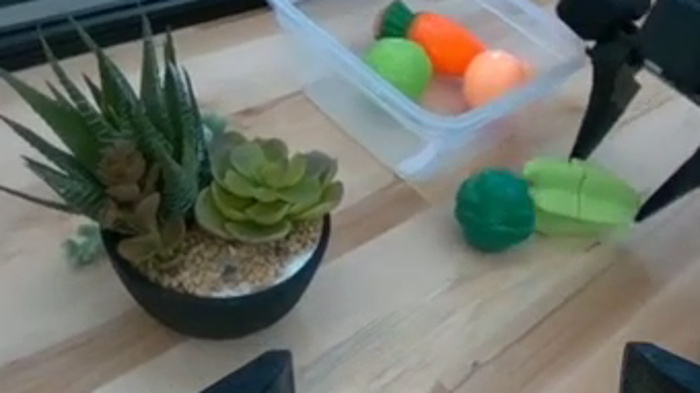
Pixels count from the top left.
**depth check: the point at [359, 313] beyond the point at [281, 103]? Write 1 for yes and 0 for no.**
0

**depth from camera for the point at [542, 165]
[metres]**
0.41

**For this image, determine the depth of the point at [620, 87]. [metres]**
0.43

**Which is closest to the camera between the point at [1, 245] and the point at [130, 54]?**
point at [1, 245]

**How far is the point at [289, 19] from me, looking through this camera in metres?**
0.43

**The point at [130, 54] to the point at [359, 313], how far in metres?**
0.25

